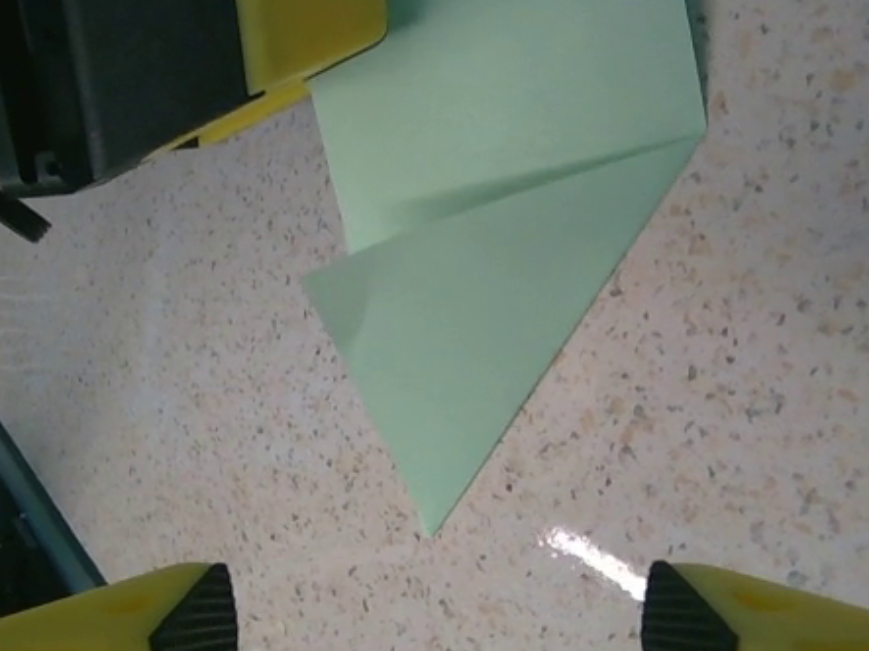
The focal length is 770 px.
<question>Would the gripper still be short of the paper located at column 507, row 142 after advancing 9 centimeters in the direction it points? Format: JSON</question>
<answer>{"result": true}</answer>
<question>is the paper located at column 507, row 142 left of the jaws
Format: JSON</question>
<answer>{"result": false}</answer>
